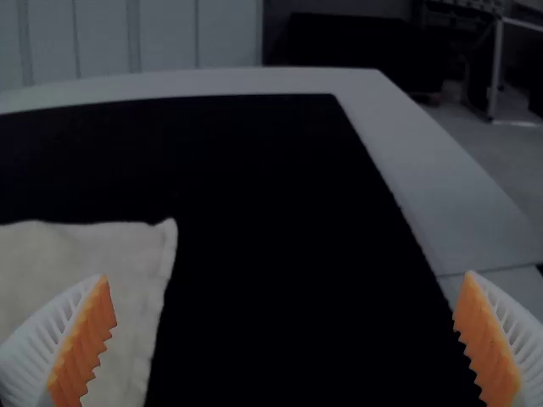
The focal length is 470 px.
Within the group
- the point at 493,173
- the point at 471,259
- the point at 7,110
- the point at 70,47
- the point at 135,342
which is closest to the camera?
the point at 135,342

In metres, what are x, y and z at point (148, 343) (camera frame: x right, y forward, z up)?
(-0.099, 0.333, -0.100)

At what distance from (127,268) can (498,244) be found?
15.45 inches

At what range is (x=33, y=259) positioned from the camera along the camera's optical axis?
0.401 m

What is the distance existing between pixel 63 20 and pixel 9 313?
10.772ft

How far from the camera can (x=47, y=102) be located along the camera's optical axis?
2.865 ft

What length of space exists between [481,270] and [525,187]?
6.847ft

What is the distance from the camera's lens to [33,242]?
0.418 m

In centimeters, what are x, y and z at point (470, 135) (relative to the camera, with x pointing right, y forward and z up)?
(123.9, 275.4, 49.6)

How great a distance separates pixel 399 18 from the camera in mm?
3403

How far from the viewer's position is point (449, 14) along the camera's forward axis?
3211mm

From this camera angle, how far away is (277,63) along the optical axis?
3.537 meters

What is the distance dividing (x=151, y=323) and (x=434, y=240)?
30.5 centimetres

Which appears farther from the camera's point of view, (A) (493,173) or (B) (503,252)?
(A) (493,173)

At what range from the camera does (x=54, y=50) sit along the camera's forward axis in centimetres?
300.0

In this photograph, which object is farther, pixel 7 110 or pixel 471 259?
pixel 7 110

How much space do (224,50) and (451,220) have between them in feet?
9.785

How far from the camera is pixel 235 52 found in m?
3.208

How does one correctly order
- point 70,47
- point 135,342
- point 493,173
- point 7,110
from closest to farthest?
point 135,342 < point 7,110 < point 493,173 < point 70,47

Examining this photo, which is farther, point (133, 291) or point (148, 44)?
point (148, 44)

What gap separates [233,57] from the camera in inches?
127.03

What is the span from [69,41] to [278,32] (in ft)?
5.359

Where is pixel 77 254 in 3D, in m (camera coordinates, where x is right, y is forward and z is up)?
(-0.194, 0.417, -0.041)
